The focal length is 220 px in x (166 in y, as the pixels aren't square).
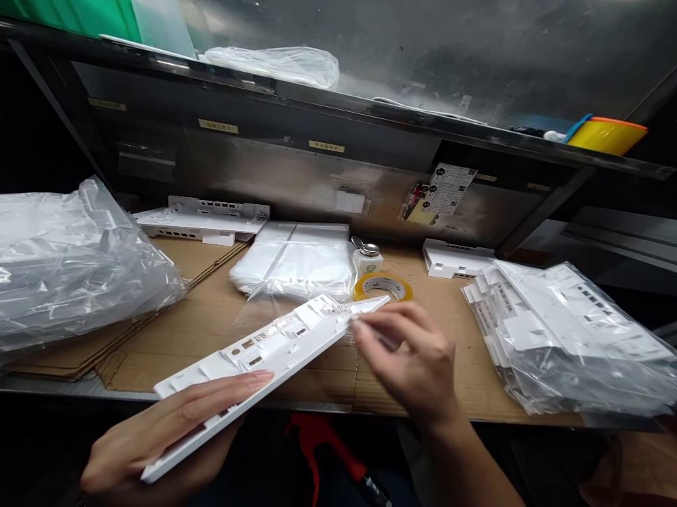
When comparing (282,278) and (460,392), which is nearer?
(460,392)

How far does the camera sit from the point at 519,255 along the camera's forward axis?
75.7 centimetres

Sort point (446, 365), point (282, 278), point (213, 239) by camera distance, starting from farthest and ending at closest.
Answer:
point (213, 239) → point (282, 278) → point (446, 365)

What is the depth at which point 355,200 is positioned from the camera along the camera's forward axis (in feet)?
1.844

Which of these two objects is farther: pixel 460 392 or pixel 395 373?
pixel 460 392

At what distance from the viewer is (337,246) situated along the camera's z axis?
1.728 feet

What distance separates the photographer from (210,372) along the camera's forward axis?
0.277m

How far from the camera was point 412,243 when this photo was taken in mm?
648

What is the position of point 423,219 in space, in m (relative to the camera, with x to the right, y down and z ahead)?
(0.235, -0.128, 0.584)

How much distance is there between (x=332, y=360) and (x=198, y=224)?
18.11 inches

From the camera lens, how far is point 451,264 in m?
0.522

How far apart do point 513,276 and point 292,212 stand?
0.555 m

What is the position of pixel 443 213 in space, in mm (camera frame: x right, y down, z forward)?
(284, -146, 559)

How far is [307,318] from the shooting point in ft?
1.117

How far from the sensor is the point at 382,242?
673mm

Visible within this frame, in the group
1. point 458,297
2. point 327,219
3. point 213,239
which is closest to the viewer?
point 458,297

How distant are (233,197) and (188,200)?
0.124m

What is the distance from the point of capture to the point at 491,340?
13.81 inches

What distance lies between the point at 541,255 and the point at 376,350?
91.2 cm

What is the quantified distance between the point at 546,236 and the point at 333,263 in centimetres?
78.2

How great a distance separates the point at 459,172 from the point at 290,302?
20.31 inches

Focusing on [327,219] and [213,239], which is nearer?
[213,239]

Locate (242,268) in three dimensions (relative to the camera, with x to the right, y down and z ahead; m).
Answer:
(-0.168, 0.035, 0.435)
